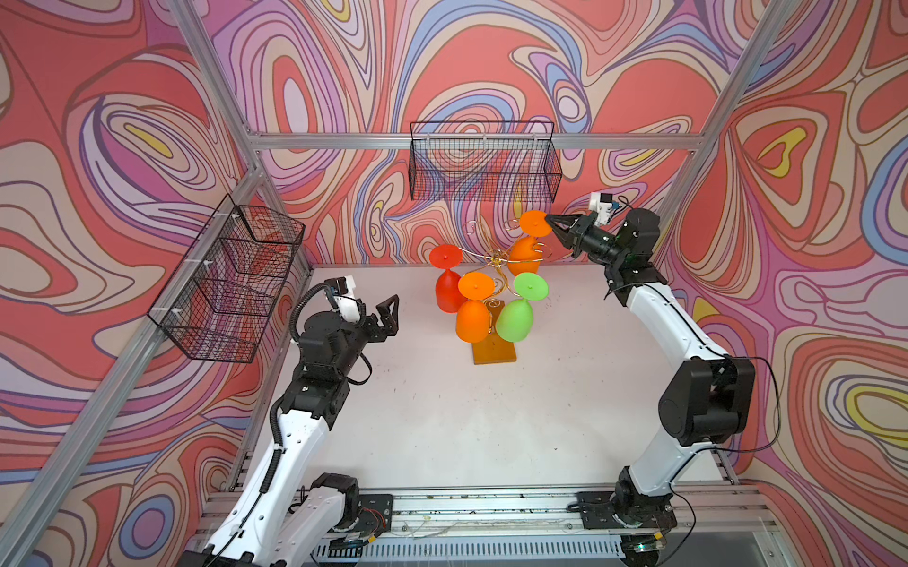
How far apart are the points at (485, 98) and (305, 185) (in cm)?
57.1
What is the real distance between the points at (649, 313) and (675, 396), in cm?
14.7
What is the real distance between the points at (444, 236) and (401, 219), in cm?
15.7
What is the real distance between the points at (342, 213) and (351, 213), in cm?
2.7
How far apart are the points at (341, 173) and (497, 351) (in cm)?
69.1
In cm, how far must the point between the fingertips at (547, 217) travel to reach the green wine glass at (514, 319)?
24.4
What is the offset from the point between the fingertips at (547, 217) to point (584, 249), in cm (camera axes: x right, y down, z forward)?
6.6, 8.0, -4.9
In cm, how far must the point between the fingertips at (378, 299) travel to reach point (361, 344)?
13.4
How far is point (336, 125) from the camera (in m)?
0.914
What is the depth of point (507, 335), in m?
0.844
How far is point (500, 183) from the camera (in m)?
1.059
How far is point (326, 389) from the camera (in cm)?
53.3
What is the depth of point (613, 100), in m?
0.873
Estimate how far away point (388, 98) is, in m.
0.871
